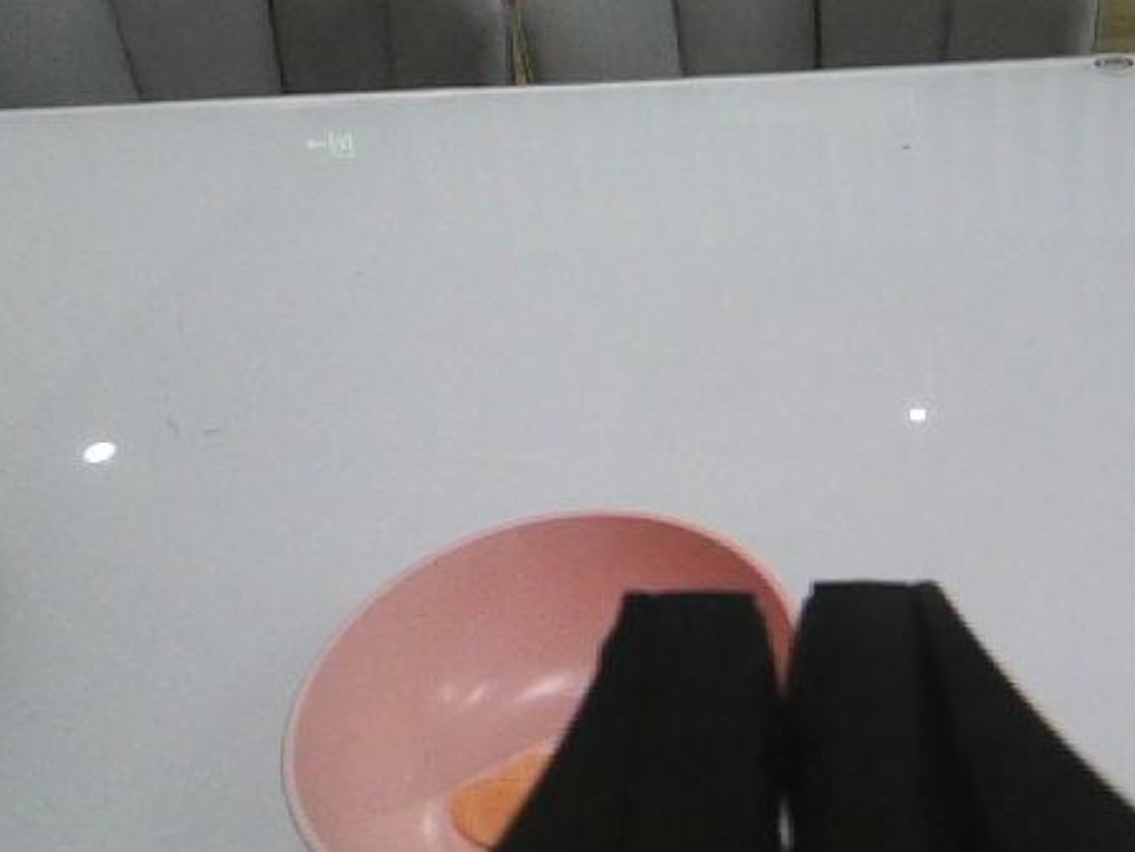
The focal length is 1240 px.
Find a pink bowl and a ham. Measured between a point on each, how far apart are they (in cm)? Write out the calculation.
Pink bowl: pixel (461, 714), depth ≈ 36.6 cm
Ham: pixel (489, 802), depth ≈ 34.5 cm
Gap in the image plane ≈ 2.2 cm
Depth gap = 36.6 - 34.5 = 2.1 cm
Total distance = √(gap in the image plane² + depth gap²) = √(2.2² + 2.1²) = 3.0 cm
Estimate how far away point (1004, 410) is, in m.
0.504
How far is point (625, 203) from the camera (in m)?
0.696
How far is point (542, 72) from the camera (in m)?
1.051
